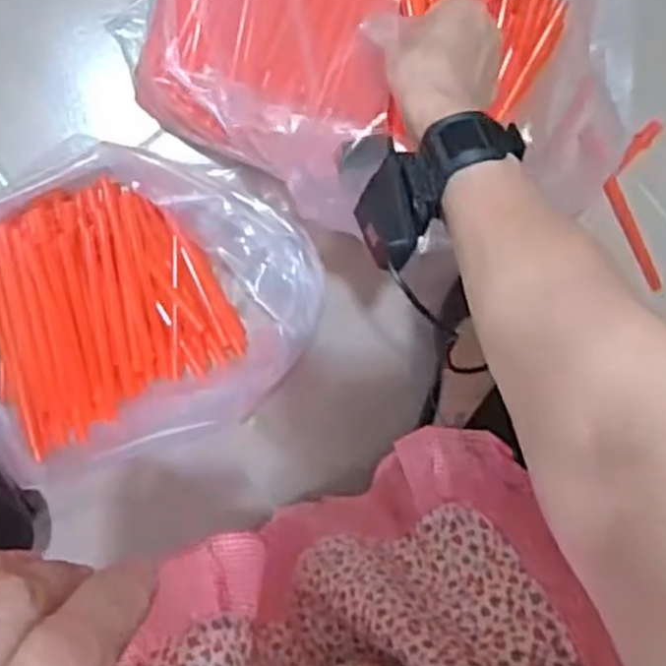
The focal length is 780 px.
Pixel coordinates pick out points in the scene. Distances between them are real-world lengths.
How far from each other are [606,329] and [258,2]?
327 mm

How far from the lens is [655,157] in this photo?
0.73m

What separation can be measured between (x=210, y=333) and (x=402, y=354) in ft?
0.51

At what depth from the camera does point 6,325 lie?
1.916 feet

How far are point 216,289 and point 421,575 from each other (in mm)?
244

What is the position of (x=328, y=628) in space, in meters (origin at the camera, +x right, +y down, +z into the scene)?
(-0.010, 0.197, 0.614)

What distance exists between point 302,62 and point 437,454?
0.935 ft

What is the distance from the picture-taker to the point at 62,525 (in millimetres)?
661

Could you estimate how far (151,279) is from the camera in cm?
60.8

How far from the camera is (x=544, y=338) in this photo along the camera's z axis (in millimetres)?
342

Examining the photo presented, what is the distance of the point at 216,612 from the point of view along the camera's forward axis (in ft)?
1.61

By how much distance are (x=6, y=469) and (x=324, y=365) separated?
0.26 m

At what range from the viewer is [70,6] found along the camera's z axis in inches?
23.66

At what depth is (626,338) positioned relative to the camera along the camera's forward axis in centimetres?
31.6

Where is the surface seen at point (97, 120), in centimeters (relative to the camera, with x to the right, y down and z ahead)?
(-20.2, -18.2, 63.5)

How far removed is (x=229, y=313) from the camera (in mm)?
641

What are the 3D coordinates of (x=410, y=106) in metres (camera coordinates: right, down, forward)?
(0.043, -0.128, 0.438)
